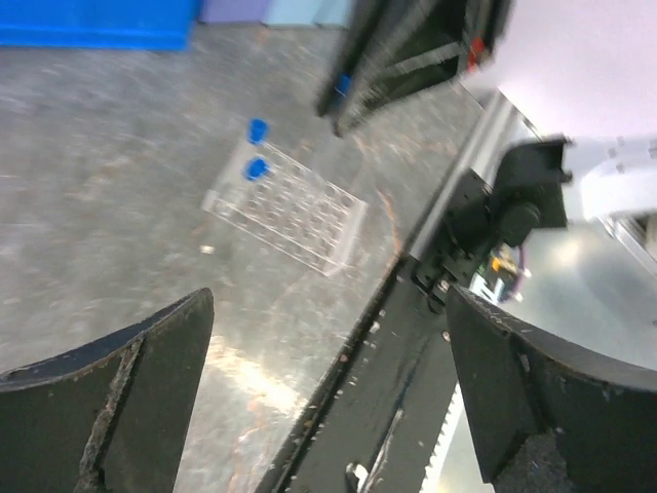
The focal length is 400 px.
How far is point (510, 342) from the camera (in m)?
0.096
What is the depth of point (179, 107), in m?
0.372
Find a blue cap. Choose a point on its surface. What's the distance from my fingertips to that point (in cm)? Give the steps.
Where the fingertips would meet: at (329, 298), depth ≈ 14.9 cm
Blue cap: at (257, 168), depth ≈ 29.0 cm
Ahead = object depth - fingertip depth = 29.0 - 14.9 = 14.1 cm
Right of the fingertips ≈ -5.4 cm
Down from the fingertips ≈ -7.6 cm
Total distance = √(ahead² + right² + down²) = √(14.1² + (-5.4)² + (-7.6)²) = 16.9 cm
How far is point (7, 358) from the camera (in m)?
0.257
